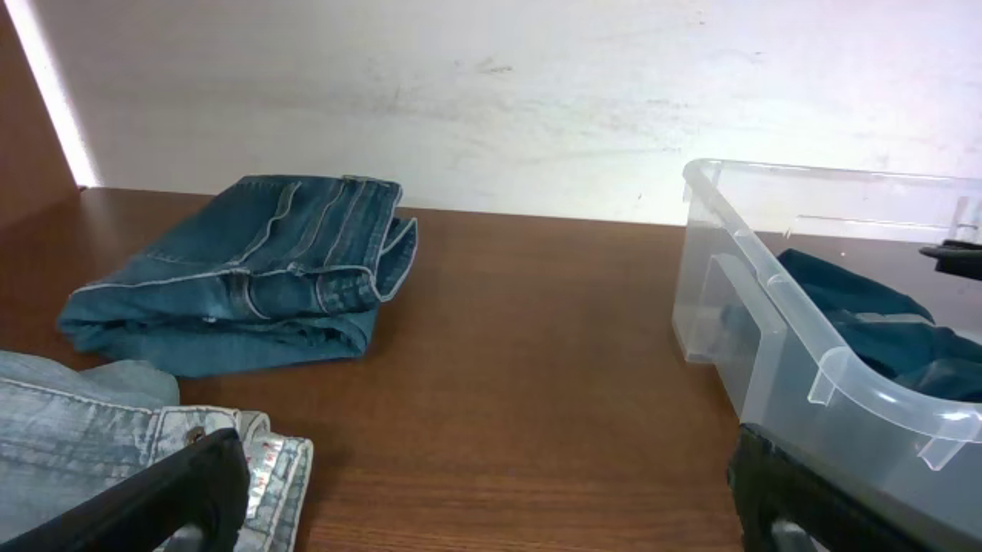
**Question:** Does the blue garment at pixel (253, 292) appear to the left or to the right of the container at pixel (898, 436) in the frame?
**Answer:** left

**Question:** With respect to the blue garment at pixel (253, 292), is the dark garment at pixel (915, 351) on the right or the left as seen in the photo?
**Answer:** right

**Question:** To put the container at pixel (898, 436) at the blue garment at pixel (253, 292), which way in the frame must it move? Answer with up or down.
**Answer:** up

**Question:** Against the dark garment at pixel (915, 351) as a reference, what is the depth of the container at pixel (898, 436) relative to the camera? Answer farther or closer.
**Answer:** closer

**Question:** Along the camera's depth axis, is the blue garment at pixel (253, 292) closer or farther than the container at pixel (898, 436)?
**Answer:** farther

